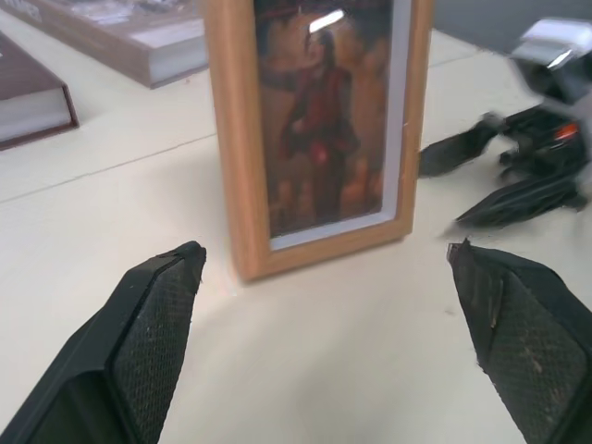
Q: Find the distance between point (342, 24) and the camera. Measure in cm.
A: Estimated at 17.0 cm.
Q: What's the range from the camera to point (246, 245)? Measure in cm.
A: The depth is 19.4 cm.
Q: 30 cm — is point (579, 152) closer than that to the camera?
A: yep
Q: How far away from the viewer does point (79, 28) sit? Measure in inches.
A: I'd say 14.6 in.
